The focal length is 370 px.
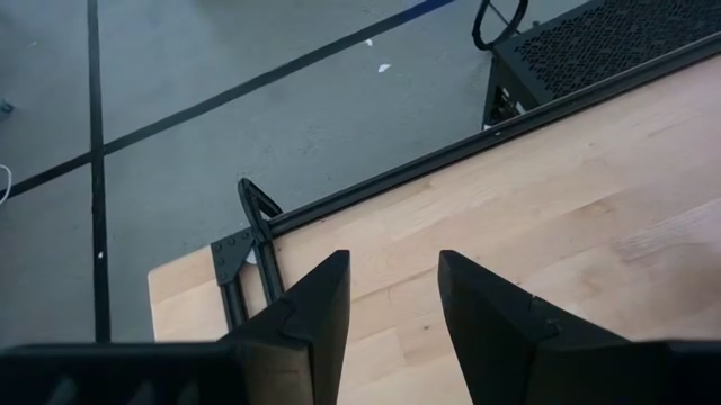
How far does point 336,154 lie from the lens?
1.545 metres

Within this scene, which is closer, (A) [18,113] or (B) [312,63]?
(B) [312,63]

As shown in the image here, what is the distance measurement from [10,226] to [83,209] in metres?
0.436

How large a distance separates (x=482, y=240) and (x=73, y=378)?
1.436 ft

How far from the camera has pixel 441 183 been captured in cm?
47.2

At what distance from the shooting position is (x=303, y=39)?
182.6 centimetres

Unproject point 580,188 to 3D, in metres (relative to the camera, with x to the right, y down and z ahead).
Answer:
(0.261, -0.021, 0.435)

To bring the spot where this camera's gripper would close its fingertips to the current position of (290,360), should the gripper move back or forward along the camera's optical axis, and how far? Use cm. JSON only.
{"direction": "back", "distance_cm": 6.1}

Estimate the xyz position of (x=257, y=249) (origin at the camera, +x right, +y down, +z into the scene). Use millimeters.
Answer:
(-137, 56, 470)

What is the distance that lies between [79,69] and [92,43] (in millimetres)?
196

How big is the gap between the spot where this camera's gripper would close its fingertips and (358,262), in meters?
0.354

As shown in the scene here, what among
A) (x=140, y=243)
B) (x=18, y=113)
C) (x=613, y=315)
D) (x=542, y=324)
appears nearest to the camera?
(x=542, y=324)

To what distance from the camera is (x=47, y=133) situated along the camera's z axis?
2007 mm

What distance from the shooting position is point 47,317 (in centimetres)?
158.3

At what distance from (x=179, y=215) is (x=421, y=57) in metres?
1.291

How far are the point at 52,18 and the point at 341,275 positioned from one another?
3.350 metres

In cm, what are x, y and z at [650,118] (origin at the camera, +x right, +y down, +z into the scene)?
(35.5, -10.8, 44.6)

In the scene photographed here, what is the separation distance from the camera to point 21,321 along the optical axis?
5.267 feet

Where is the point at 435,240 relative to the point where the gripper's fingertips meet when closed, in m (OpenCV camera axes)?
(0.078, 0.024, 0.340)

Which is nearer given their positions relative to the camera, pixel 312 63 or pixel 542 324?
pixel 542 324

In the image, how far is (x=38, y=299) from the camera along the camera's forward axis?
1.628m

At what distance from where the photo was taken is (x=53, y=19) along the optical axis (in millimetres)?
2398

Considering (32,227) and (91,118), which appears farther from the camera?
(91,118)

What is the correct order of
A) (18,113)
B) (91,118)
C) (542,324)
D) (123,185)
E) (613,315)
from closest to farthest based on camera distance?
1. (542,324)
2. (613,315)
3. (123,185)
4. (91,118)
5. (18,113)

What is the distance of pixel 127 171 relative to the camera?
5.832 ft

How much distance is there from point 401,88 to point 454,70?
0.238m

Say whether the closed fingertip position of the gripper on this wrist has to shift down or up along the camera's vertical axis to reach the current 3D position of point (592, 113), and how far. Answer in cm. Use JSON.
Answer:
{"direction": "up", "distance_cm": 13.8}
